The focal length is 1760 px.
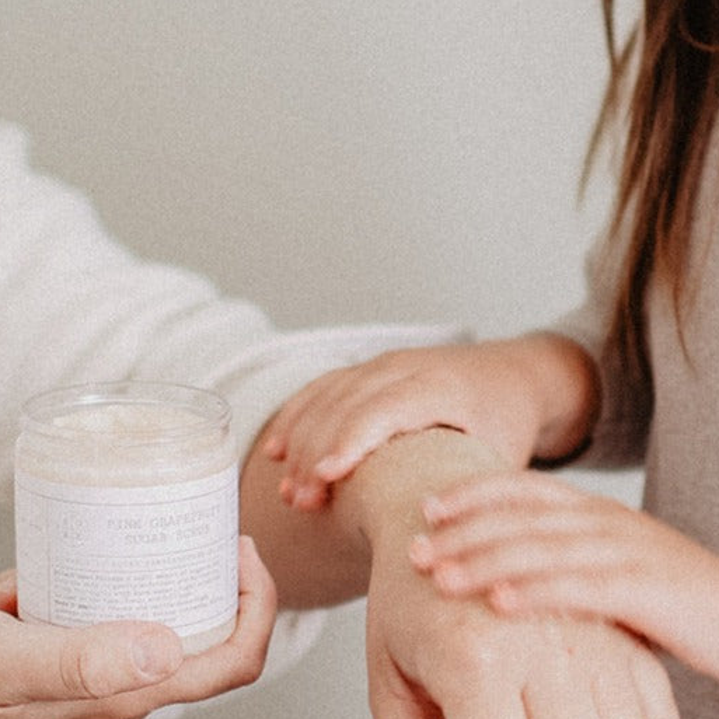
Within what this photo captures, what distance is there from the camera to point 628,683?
0.85 meters

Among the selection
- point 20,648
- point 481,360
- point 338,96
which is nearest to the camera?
point 20,648

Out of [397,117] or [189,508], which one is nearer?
[189,508]

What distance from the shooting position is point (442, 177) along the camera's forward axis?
5.10ft

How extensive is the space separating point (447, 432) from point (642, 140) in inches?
9.4

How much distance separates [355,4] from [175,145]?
20 centimetres

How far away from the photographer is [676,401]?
1108mm

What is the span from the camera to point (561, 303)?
5.24ft

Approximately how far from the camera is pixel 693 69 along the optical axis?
113cm

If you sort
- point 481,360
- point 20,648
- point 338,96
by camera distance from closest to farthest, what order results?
point 20,648, point 481,360, point 338,96

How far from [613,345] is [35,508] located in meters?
0.49

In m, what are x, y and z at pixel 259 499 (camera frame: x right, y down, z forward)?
(-0.07, 0.09, 1.16)

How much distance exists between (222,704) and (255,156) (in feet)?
1.68

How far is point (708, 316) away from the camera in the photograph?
3.56 feet

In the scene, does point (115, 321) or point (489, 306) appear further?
point (489, 306)

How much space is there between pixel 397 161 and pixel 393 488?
0.60 m

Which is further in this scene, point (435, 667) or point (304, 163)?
point (304, 163)

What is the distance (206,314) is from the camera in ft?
4.10

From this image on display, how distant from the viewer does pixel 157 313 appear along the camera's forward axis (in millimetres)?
1248

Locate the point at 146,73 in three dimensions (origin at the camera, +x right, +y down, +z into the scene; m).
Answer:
(-0.19, -0.26, 1.55)

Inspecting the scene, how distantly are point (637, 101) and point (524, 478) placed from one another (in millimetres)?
339

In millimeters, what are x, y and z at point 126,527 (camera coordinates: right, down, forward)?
(-106, 76, 800)

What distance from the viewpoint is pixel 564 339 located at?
47.5 inches
